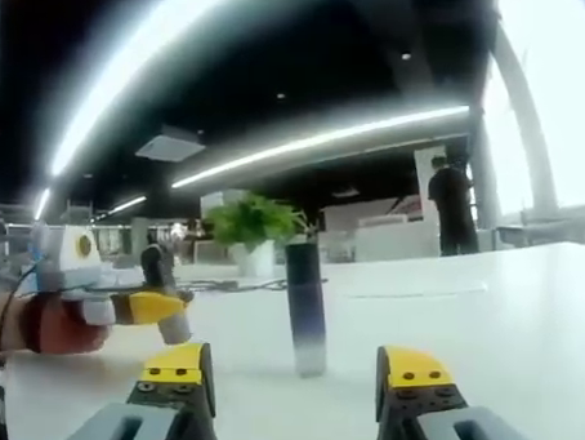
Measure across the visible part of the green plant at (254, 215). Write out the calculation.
True size ≈ 18.2 cm
Edges: (248, 193), (263, 242)
Size in pixels = √((263 - 248)² + (242 - 193)²) = 51 px
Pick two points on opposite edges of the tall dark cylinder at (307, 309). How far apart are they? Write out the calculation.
True size ≈ 2.8 cm
Edges: (290, 311), (322, 308)
Size in pixels = √((322 - 290)² + (311 - 308)²) = 32 px
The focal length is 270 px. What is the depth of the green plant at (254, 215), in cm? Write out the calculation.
Distance from the camera = focal length × true size / size in pixels = 270 × 18.2 / 51 = 96.4 cm
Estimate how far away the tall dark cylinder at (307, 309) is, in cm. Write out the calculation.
Distance from the camera = focal length × true size / size in pixels = 270 × 2.8 / 32 = 23.6 cm
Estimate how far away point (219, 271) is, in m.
1.172
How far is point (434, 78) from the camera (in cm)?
268.1
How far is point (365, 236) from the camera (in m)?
1.771
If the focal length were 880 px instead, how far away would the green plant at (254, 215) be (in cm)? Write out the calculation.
Distance from the camera = focal length × true size / size in pixels = 880 × 18.2 / 51 = 314.0 cm
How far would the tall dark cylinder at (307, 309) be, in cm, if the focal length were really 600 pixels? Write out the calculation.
Distance from the camera = focal length × true size / size in pixels = 600 × 2.8 / 32 = 52.5 cm
